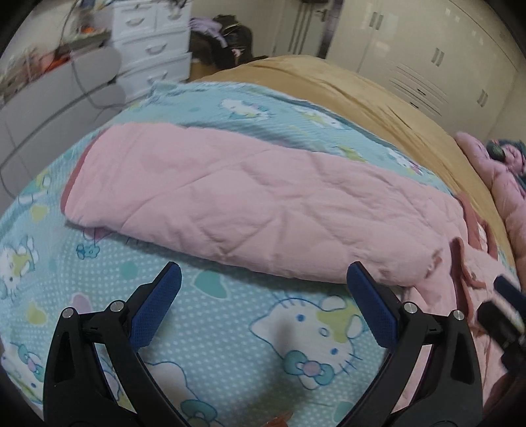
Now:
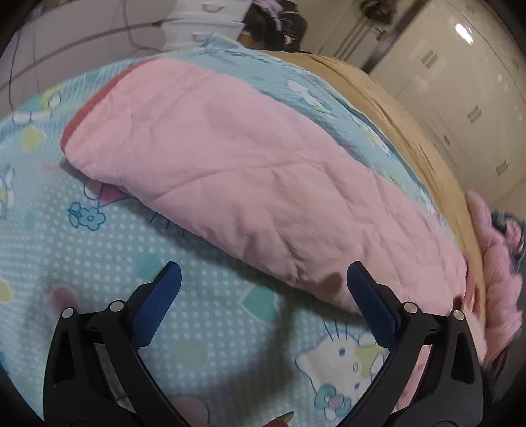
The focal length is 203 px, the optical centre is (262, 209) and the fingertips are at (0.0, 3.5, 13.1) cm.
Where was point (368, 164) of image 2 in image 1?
[305, 146]
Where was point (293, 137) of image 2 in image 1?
[210, 153]
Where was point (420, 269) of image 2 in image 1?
[377, 223]
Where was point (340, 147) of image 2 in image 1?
[265, 143]
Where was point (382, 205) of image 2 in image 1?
[318, 178]
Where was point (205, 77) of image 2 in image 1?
[141, 133]
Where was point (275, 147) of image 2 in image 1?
[193, 168]
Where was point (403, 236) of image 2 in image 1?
[349, 198]
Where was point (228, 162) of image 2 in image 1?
[158, 190]
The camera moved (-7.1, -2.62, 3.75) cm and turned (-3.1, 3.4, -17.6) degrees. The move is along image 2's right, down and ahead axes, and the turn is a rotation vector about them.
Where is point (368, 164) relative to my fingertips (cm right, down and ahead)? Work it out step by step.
In image 1: (305, 146)
Lens distortion: too large to triangulate
Estimated depth ≈ 26.0 cm
Right of the camera ≈ 15.2 cm
Down from the camera ≈ -6.5 cm
Offset = (right, down, depth) - fingertips = (15.2, -6.5, 26.0) - (0.0, 3.5, 13.1) = (15.2, -10.0, 12.9) cm
Between the fingers? no
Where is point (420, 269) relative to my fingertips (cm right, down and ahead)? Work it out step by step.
In image 1: (377, 223)
Lens distortion: too large to triangulate
Estimated depth ≈ 16.2 cm
Right of the camera ≈ 17.0 cm
Down from the camera ≈ 6.5 cm
Offset = (right, down, depth) - fingertips = (17.0, 6.5, 16.2) - (0.0, 3.5, 13.1) = (17.0, 3.0, 3.1) cm
Between the fingers? no
